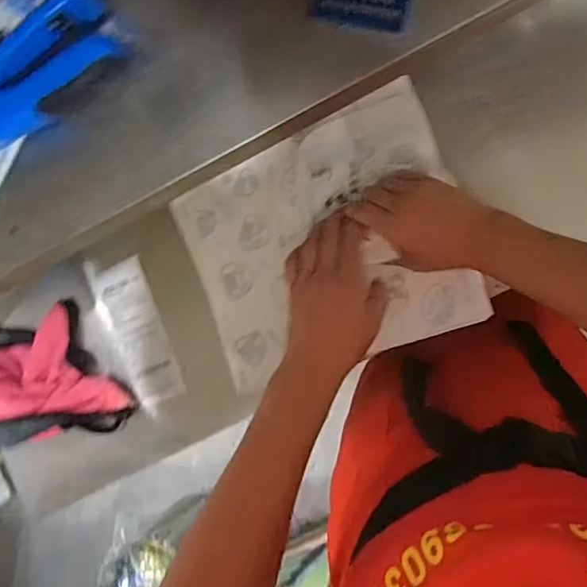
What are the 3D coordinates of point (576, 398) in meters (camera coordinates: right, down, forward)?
(0.247, 0.089, 0.448)

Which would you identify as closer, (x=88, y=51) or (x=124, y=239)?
(x=88, y=51)

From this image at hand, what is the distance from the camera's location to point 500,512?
0.346 metres

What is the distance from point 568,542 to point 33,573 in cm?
168.5

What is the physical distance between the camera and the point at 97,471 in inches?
27.83

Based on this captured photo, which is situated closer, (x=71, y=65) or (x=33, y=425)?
(x=71, y=65)

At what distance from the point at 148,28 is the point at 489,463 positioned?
37.7 cm

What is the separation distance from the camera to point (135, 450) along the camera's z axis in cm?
69.4

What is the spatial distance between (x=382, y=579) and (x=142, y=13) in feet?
1.281

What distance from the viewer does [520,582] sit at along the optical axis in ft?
0.979

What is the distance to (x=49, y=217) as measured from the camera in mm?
358

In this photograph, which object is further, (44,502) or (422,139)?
(44,502)

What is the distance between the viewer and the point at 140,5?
12.56 inches

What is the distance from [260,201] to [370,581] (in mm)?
361

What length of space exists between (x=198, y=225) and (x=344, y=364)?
233mm

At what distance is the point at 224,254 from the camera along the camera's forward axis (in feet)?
1.949

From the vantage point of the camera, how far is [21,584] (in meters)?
1.685

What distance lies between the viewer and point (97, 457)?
0.702m

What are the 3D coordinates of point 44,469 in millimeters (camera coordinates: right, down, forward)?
(-285, 195, 718)

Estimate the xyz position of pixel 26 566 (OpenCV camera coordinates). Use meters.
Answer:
(-0.685, 0.695, 1.672)

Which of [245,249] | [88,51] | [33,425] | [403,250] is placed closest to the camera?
[88,51]

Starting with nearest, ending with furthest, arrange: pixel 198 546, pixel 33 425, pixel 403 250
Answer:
pixel 198 546, pixel 403 250, pixel 33 425

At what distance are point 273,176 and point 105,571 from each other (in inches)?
41.48
